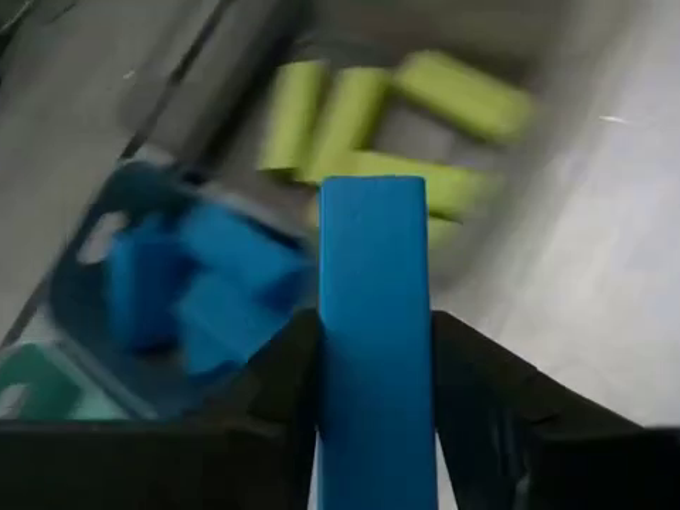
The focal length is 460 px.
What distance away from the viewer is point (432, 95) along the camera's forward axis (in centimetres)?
25.4

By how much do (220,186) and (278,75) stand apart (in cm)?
8.8

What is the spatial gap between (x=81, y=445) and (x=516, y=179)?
23.8 cm

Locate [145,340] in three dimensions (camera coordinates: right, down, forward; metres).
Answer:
(-0.108, 0.048, 0.249)

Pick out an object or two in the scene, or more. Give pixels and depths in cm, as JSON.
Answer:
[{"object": "blue bar block", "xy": [373, 284], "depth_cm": 9.6}]

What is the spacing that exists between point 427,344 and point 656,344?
0.154m

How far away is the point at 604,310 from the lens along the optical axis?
205mm

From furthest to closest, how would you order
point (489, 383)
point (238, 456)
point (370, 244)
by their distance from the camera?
point (370, 244), point (489, 383), point (238, 456)

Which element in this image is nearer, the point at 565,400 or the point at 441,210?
the point at 565,400

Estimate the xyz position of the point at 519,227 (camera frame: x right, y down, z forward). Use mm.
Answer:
(88, -14, 230)

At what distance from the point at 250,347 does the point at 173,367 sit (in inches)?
2.62

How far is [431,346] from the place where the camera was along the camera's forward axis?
0.095m

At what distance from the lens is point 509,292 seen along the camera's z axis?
0.222m

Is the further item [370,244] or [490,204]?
[490,204]

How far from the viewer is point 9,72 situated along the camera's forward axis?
6.987ft

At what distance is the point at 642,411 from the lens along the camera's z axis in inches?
7.43

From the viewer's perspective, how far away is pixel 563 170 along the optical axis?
232 millimetres

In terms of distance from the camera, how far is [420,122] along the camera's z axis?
26.7 cm
